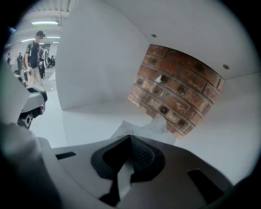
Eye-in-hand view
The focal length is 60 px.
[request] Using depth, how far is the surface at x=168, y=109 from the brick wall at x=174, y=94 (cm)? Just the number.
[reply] 7
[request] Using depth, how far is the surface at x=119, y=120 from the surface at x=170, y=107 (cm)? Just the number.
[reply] 22
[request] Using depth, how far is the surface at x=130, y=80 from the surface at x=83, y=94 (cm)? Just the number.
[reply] 16
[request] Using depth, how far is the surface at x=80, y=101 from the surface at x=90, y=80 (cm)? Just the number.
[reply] 5
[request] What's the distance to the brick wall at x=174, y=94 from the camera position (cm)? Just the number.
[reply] 22
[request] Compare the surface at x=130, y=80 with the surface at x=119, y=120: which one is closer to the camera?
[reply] surface at x=119, y=120
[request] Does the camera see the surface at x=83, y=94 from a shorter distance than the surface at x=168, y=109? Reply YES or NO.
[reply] YES
